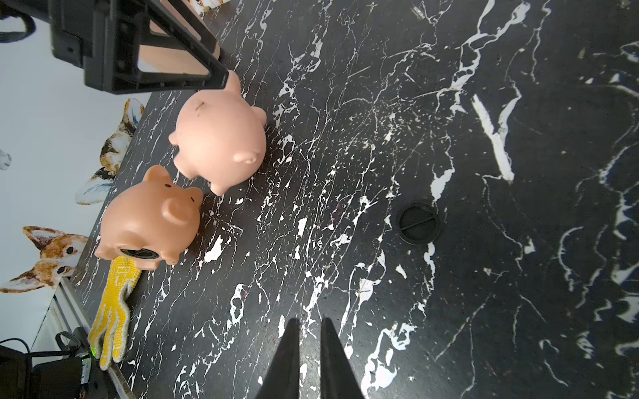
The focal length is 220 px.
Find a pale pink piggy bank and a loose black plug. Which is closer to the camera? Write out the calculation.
Pale pink piggy bank: pixel (221, 138), depth ≈ 24.8 cm
Loose black plug: pixel (419, 223), depth ≈ 19.4 cm
Comparison: 19.4 < 24.8
Closer to the camera: loose black plug
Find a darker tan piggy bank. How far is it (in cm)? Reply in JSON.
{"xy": [152, 221], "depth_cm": 27.4}
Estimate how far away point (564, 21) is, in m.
0.186
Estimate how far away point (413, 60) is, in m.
0.245
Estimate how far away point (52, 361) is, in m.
0.360
